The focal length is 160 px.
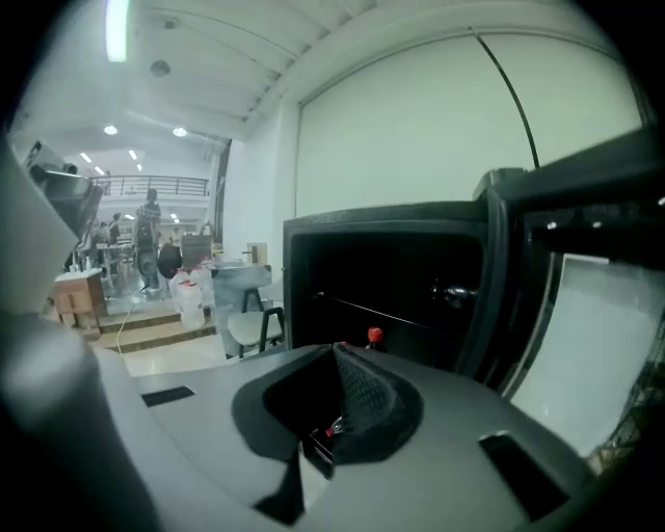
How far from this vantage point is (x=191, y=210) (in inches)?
170.69

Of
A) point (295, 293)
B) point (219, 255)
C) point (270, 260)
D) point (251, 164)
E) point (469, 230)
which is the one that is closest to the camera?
point (469, 230)

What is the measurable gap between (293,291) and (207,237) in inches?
103.07

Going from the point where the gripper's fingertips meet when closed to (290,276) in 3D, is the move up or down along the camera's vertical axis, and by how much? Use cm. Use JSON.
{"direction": "up", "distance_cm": 3.1}

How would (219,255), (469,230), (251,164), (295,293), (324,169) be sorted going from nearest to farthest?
(469,230) < (295,293) < (324,169) < (251,164) < (219,255)

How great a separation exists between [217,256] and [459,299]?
130.07 inches

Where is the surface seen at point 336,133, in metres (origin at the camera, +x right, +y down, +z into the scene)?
(0.021, -1.058, 1.023)

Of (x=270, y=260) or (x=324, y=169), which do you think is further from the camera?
(x=270, y=260)

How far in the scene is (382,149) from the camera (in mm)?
808

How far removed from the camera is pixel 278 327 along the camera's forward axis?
970mm

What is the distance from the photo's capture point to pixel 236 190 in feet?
6.868

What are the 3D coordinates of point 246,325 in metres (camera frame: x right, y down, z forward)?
(-0.614, 0.418, 0.991)

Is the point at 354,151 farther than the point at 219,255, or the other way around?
the point at 219,255

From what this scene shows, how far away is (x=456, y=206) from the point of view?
0.412ft

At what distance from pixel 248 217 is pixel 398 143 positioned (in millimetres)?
1715

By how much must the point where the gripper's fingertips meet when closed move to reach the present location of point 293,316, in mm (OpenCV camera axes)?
(-85, 61, 240)

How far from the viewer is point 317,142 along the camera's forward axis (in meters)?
1.163

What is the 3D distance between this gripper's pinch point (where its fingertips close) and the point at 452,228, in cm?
15.6

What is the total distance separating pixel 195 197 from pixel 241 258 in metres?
4.924

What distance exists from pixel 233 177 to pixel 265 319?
2.682m

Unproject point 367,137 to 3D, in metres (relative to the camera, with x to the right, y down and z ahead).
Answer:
(0.226, -0.863, 0.861)

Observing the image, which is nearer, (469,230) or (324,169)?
(469,230)

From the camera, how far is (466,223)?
0.121 metres

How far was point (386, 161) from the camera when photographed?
81.0 cm

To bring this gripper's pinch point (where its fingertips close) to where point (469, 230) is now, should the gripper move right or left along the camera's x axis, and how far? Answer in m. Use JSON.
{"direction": "right", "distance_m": 0.136}

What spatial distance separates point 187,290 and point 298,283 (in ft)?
5.632

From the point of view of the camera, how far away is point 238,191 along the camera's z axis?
201.2 centimetres
